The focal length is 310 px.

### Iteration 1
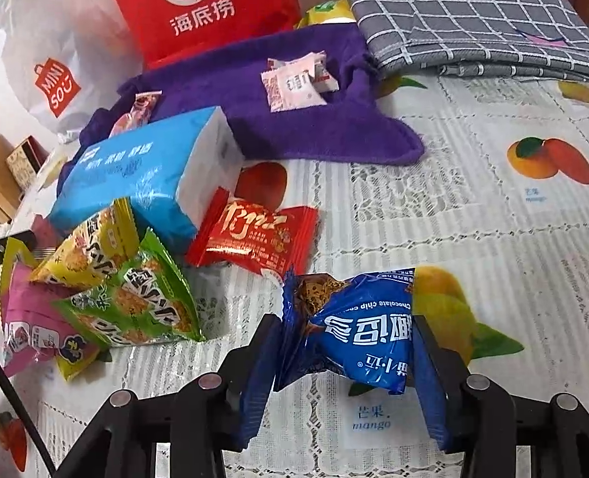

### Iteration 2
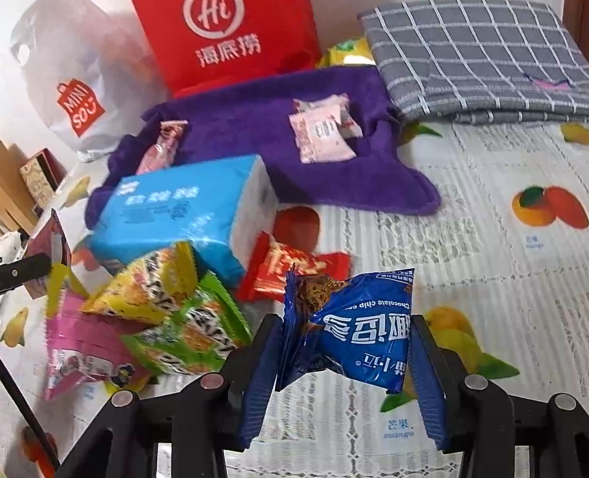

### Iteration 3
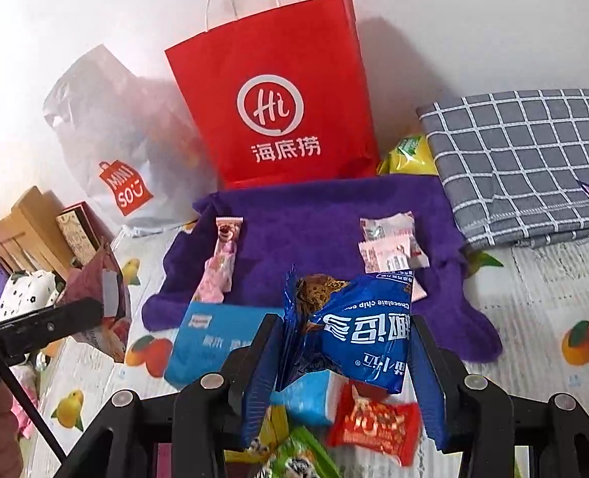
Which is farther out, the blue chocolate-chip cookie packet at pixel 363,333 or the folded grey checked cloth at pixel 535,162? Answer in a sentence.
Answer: Comparing the blue chocolate-chip cookie packet at pixel 363,333 with the folded grey checked cloth at pixel 535,162, the object at greater depth is the folded grey checked cloth.
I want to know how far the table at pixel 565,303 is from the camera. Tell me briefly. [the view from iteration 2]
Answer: The table at pixel 565,303 sits 152 mm from the camera.
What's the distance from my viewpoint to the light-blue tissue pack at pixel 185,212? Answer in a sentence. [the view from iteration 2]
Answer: Looking through the camera, the light-blue tissue pack at pixel 185,212 is about 211 mm away.
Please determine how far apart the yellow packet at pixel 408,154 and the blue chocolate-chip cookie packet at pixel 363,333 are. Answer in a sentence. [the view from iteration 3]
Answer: The 3D distance between the yellow packet at pixel 408,154 and the blue chocolate-chip cookie packet at pixel 363,333 comes to 344 mm.
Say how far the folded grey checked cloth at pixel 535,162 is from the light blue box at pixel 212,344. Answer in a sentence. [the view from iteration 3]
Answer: Measured in 3D, the distance from the folded grey checked cloth at pixel 535,162 to the light blue box at pixel 212,344 is 430 mm.
